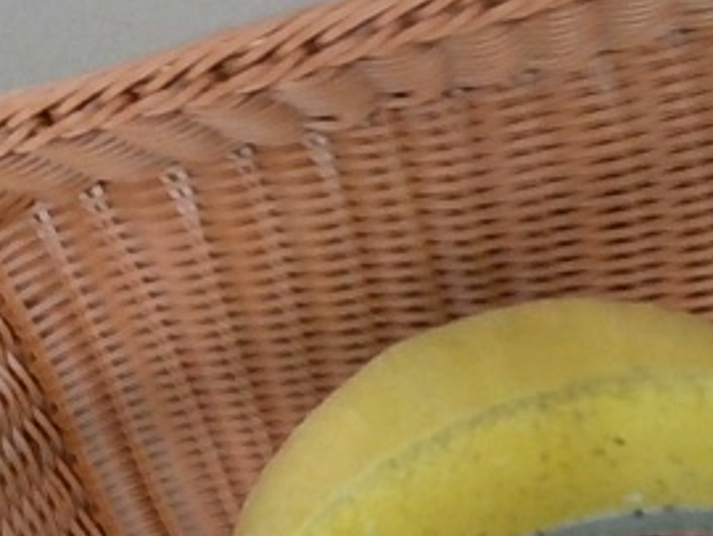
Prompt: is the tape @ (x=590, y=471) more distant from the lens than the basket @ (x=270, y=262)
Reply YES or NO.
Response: NO

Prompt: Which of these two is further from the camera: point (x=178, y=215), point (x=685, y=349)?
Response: point (x=178, y=215)

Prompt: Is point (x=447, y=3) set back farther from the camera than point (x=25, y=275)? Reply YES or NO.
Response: NO

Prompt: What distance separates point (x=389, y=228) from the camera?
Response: 32.1 cm

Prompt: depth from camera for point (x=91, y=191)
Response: 32.1 cm

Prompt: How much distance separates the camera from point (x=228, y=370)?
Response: 34.1 cm

